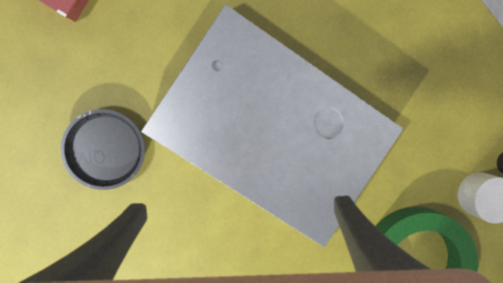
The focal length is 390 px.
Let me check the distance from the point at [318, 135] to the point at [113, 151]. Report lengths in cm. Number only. 19.2
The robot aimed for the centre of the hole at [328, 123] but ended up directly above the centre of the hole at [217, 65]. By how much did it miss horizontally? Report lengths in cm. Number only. 11.3
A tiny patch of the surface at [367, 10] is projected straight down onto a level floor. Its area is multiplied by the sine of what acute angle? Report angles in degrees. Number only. 90
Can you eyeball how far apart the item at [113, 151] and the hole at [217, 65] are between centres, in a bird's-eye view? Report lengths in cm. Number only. 12.9
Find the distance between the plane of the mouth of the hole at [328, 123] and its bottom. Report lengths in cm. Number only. 0.7
